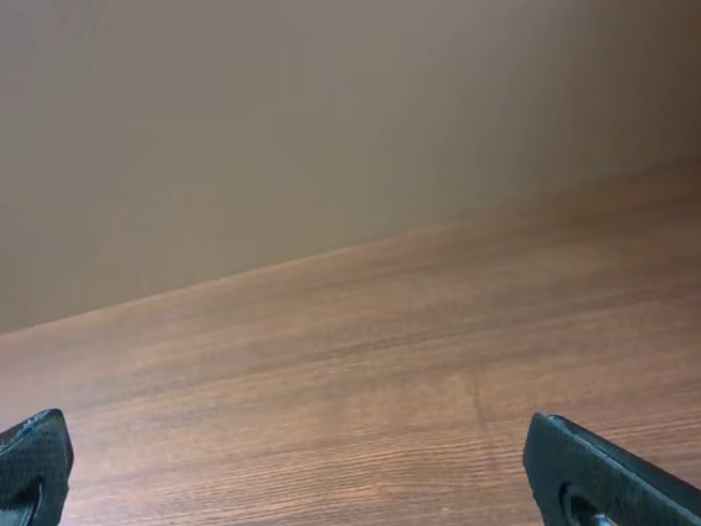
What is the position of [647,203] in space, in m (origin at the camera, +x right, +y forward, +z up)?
(0.316, 0.532, 0.063)

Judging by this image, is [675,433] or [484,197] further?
[484,197]

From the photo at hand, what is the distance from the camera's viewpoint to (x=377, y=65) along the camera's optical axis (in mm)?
522

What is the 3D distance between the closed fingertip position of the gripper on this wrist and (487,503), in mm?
225

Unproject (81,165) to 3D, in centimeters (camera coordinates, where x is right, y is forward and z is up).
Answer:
(-33.8, 56.5, 12.2)

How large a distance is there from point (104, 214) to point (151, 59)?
0.21 metres

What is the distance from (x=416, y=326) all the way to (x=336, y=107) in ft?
0.88

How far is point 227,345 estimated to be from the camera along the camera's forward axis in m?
0.49

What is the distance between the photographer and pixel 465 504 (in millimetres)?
278

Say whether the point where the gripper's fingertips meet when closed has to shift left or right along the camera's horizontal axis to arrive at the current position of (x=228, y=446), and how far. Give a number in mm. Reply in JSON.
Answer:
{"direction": "left", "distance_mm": 86}

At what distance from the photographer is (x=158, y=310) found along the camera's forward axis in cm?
60.8

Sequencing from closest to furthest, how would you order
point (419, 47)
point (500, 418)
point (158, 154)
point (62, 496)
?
point (62, 496), point (500, 418), point (419, 47), point (158, 154)

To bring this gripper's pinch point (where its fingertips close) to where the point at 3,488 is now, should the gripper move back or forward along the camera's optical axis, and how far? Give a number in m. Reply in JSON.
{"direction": "back", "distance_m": 0.026}

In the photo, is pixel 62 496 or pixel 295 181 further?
pixel 295 181

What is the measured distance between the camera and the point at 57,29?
49.3cm

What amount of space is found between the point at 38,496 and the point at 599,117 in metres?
0.62

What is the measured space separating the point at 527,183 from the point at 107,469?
0.54 m

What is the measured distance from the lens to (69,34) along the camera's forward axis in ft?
1.62

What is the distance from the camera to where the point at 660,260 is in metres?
0.44

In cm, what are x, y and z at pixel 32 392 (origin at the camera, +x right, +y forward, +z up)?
(-35.9, 50.3, -14.7)

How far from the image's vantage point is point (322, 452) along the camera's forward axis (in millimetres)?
336

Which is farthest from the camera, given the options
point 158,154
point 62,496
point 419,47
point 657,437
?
point 158,154

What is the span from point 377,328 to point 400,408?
107 millimetres

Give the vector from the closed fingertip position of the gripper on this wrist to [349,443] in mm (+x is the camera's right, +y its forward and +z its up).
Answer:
(7, 243, -93)

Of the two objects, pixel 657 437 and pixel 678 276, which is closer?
pixel 657 437

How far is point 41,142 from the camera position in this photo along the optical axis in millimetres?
550

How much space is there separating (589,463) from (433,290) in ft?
1.35
